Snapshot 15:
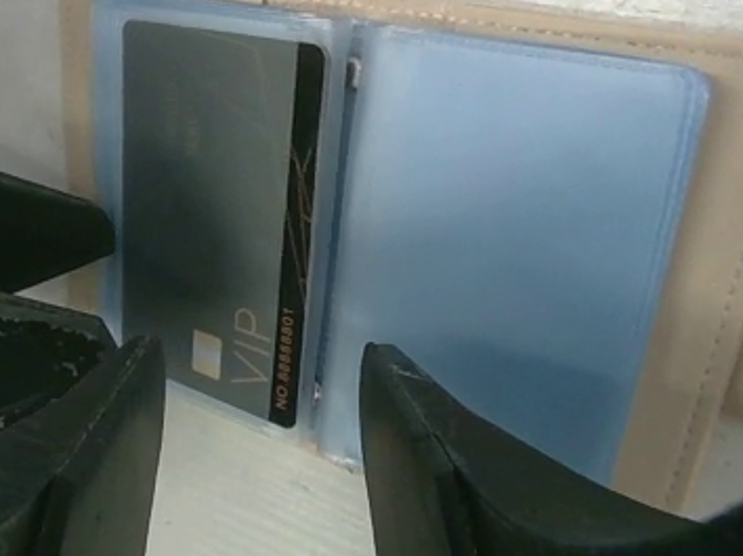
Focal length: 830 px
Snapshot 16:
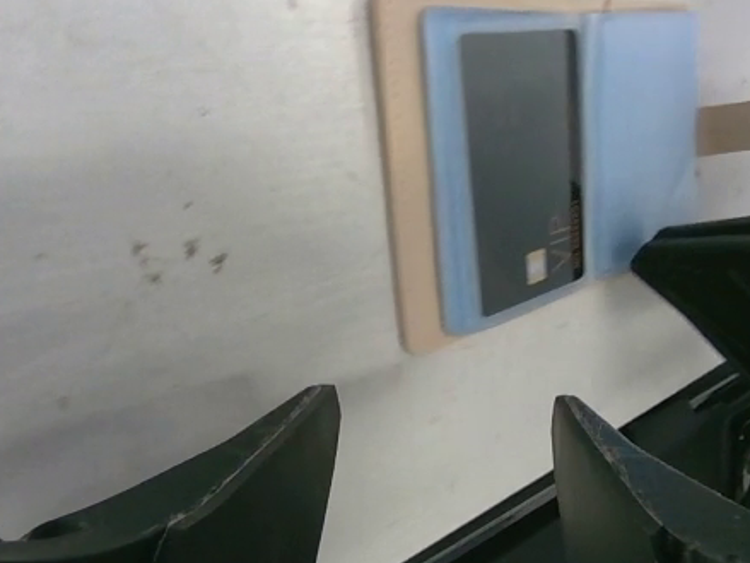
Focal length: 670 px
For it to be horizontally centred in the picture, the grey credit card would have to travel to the left.
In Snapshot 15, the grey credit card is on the left.
